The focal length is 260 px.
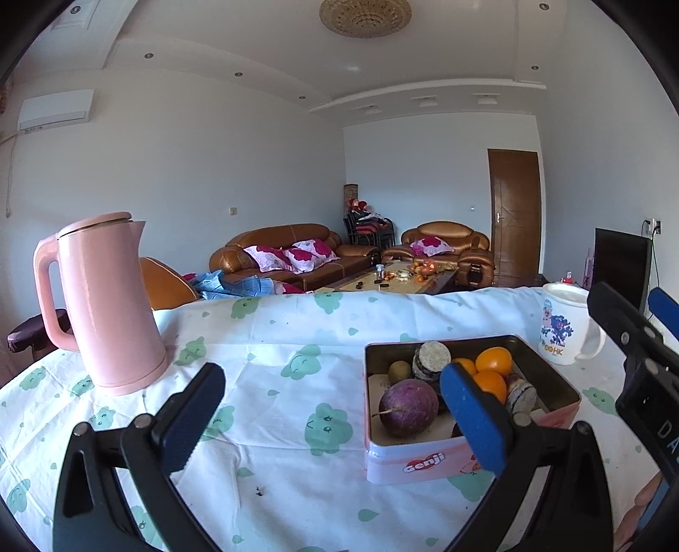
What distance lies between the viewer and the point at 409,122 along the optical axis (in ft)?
12.321

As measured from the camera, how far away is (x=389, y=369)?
28.1 cm

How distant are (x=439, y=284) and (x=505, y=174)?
9.952 feet

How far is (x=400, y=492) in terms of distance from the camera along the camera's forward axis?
14.5cm

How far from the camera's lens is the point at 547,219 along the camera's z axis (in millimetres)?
2955

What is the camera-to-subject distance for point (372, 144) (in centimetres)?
421.8

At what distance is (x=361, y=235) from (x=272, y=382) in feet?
13.043

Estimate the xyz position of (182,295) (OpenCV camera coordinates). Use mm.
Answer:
(-729, 24, 1119)

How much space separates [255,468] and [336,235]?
392.0cm

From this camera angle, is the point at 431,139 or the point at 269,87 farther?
the point at 431,139

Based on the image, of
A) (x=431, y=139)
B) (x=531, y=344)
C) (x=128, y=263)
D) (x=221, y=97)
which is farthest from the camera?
(x=431, y=139)

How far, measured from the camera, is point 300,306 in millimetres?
397

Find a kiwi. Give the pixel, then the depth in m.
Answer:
(400, 370), 0.271 m

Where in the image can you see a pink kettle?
(106, 306)

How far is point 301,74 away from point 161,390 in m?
3.623

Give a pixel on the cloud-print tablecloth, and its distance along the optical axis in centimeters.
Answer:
[297, 340], 36.5 centimeters

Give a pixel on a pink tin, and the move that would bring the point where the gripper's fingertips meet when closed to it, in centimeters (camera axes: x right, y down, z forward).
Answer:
(408, 461), offset (5.2, 8.2, 1.4)

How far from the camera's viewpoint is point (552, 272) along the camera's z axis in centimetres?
280.1

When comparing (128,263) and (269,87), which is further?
(269,87)

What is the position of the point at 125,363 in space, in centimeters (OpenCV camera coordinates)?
(-26.9, 9.5, 25.0)

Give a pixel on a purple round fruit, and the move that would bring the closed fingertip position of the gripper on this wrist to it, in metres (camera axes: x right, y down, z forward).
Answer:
(408, 408), offset (0.061, 0.058, 0.053)

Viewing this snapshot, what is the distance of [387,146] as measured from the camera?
13.413 ft
